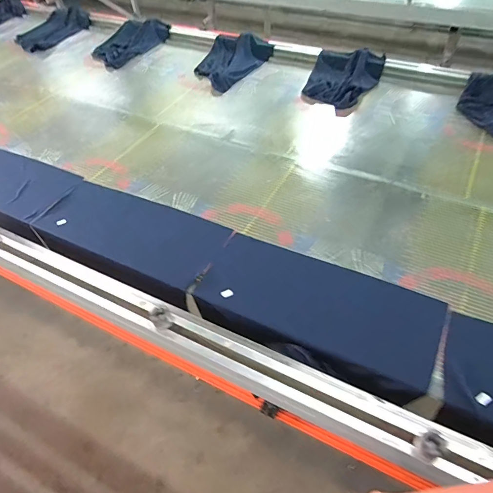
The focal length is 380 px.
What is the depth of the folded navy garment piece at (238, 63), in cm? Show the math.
Edges: (257, 37), (213, 90)
Actual span ≈ 26.7 cm
Span in the image = sqrt((257 - 213)^2 + (90 - 37)^2) = 69 px
Depth = focal length * actual span / span in the image = 380 * 26.7 / 69 = 147.0 cm
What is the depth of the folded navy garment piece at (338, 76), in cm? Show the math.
Edges: (307, 78), (380, 78)
Actual span ≈ 25.7 cm
Span in the image = 380 - 307 = 73 px
Depth = focal length * actual span / span in the image = 380 * 25.7 / 73 = 133.8 cm
